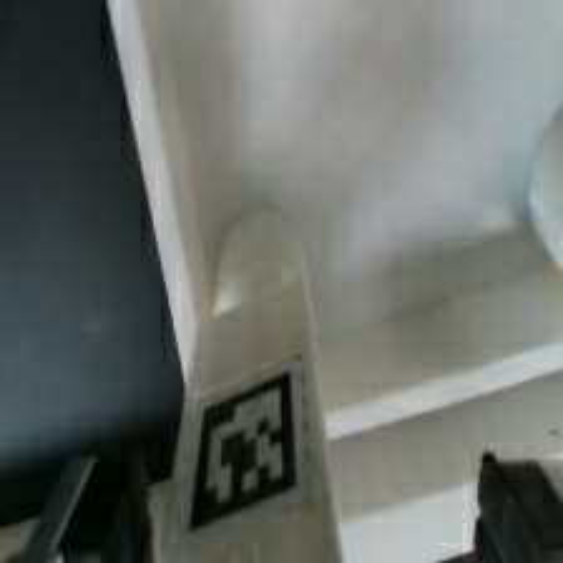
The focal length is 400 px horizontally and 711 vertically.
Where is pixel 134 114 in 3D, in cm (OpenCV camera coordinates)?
(-3.8, -2.3, 10.1)

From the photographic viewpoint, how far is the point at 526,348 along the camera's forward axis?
13.6 cm

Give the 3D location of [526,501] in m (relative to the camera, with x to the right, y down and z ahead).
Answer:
(0.044, 0.023, 0.072)

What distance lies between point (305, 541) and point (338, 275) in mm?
88

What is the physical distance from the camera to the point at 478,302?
5.94 inches

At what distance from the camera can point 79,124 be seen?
13.0cm

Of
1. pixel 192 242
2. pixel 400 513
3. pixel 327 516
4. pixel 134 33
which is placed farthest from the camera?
pixel 400 513

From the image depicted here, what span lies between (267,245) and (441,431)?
8.4cm

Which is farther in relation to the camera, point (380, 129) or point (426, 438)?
point (426, 438)

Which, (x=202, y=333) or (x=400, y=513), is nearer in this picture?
(x=202, y=333)

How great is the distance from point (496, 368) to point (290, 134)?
82 mm

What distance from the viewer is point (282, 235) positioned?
13.5 centimetres

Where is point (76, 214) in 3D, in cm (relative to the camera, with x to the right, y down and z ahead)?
(-7.2, -1.2, 13.7)

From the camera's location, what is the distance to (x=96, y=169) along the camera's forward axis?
134 millimetres

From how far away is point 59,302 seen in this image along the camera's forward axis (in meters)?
0.145

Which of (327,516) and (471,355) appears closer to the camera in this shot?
(327,516)

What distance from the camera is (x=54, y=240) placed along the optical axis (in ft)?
0.455

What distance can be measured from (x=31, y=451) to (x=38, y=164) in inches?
2.76

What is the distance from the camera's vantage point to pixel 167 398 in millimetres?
159

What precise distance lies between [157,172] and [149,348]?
60mm

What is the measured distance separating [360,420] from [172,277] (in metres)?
0.068

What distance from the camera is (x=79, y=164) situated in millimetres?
133

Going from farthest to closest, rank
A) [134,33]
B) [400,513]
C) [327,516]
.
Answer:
[400,513]
[134,33]
[327,516]
